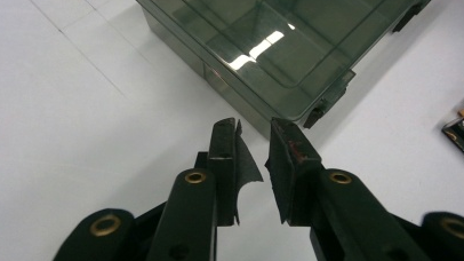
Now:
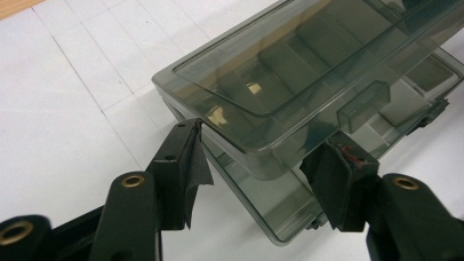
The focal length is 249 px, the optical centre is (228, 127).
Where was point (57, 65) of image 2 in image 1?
out of view
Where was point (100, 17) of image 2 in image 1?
out of view
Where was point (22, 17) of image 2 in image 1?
out of view
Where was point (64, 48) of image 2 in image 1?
out of view
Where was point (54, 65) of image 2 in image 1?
out of view
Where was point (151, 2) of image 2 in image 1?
out of view
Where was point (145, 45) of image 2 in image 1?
out of view
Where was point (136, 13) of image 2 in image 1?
out of view
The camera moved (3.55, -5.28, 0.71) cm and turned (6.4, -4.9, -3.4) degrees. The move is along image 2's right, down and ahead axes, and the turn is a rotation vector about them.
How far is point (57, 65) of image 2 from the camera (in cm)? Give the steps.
Match in image 1: out of view, so can't triangulate
Estimated depth ≈ 24.7 cm
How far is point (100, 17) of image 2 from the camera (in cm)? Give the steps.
Match in image 1: out of view, so can't triangulate
Estimated depth ≈ 31.6 cm
